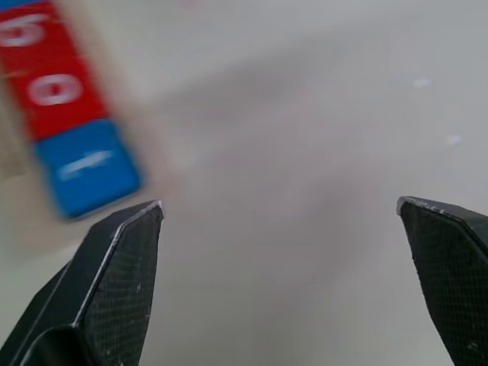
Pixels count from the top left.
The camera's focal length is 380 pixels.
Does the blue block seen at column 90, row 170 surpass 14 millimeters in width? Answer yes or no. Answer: Yes.
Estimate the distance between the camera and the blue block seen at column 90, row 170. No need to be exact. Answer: Around 141 millimeters.
